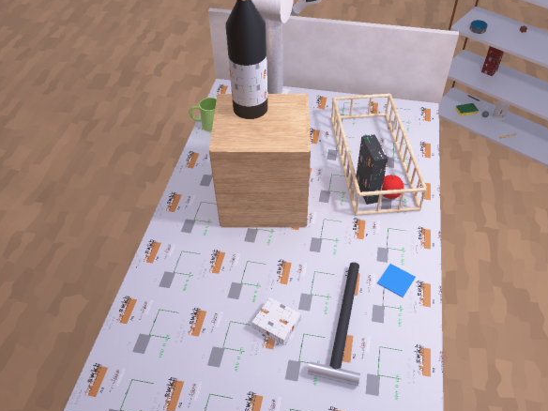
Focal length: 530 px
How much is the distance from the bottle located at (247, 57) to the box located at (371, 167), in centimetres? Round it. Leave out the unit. 44
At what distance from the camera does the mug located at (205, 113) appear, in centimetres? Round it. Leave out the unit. 164
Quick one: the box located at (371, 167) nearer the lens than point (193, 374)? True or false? False.
